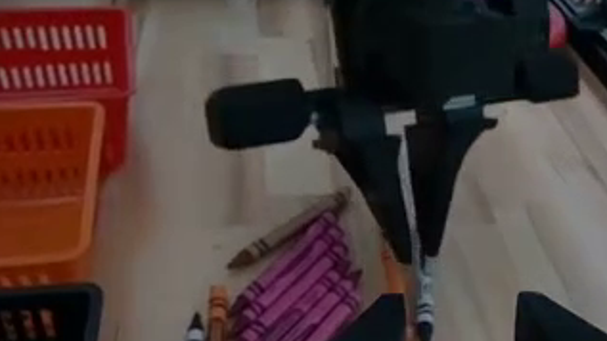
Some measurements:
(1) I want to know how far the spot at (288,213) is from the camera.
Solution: approx. 369 millimetres
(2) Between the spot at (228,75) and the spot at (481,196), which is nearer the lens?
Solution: the spot at (481,196)
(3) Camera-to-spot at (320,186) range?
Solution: approx. 389 millimetres
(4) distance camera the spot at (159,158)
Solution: approx. 405 millimetres
